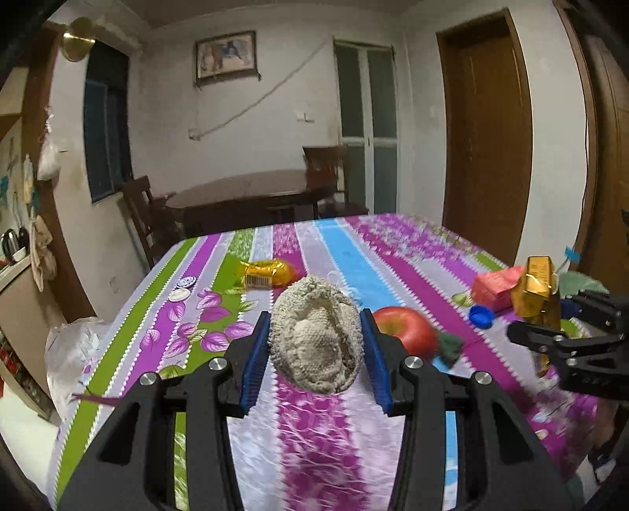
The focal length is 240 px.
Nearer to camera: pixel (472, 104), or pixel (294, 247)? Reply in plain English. Pixel (294, 247) is nearer the lens.
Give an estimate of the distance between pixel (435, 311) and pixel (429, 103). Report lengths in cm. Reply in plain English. Looks like 235 centimetres.
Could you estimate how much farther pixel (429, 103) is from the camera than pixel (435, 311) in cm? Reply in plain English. The gap is 147 centimetres.
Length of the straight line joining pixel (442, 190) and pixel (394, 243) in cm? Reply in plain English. Best guess: 186 centimetres.
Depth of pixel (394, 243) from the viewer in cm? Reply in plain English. I'd estimate 53 centimetres.
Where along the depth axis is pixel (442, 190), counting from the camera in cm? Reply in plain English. 197 centimetres or so.
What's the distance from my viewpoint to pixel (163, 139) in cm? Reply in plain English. Depth: 173 centimetres.
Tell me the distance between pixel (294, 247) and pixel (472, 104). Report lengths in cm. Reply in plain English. It comes to 216 centimetres.
